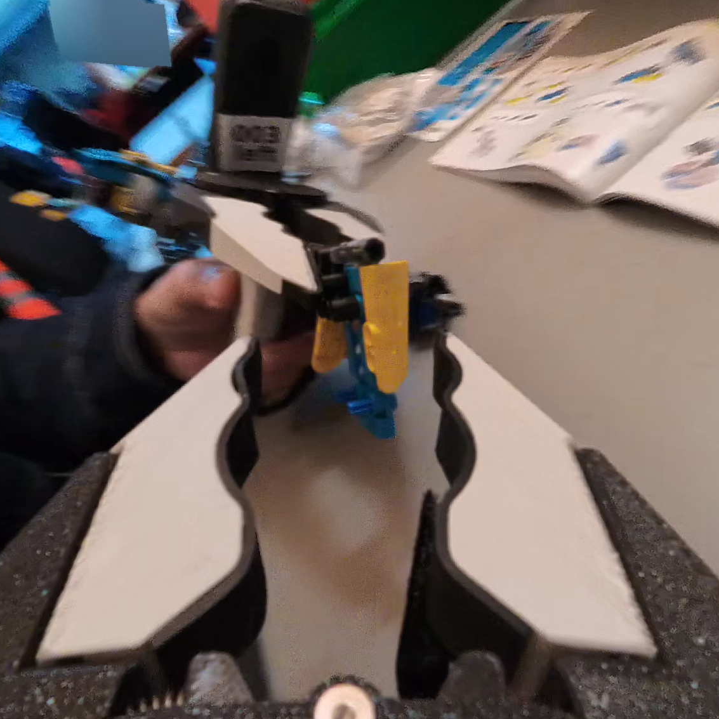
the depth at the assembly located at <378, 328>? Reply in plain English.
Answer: I'd estimate 15.1 centimeters.
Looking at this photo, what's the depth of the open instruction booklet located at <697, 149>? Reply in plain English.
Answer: Its depth is about 26.6 centimeters.
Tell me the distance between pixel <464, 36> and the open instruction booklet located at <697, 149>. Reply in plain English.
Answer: roughly 43.1 centimeters
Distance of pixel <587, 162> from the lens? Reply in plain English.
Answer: Close to 30.5 centimeters.
